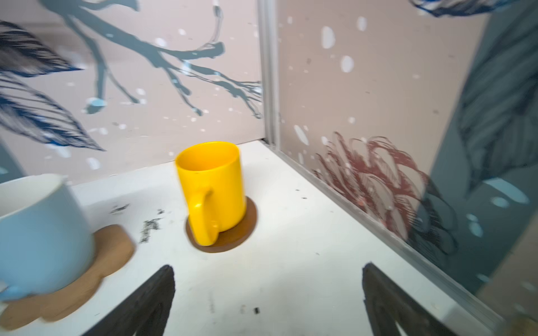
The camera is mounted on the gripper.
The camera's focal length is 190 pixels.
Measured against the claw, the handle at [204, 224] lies left.
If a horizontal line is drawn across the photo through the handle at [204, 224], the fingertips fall below it.
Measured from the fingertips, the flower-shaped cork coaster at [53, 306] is 26 centimeters away.
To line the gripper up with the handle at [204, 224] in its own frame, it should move 7 centimeters left and 5 centimeters down.
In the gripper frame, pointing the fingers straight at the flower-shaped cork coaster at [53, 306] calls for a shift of 23 centimeters left and 12 centimeters down.
